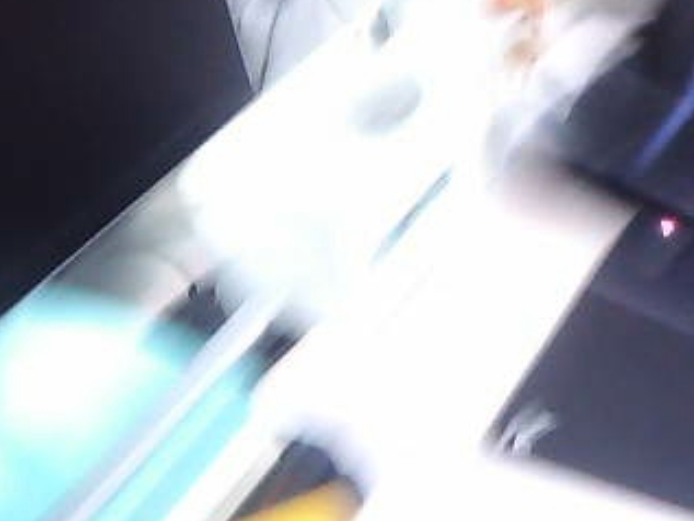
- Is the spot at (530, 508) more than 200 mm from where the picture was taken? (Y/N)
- Y
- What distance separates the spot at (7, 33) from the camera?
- Approx. 425 mm
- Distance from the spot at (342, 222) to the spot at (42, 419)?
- Approx. 215 mm
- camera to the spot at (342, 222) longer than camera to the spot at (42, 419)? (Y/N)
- Y
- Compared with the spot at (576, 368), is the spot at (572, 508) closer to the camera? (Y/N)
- Y
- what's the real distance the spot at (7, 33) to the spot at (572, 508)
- Approx. 370 mm
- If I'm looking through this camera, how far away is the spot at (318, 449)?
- Approx. 547 mm
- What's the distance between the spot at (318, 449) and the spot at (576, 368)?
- Approx. 182 mm
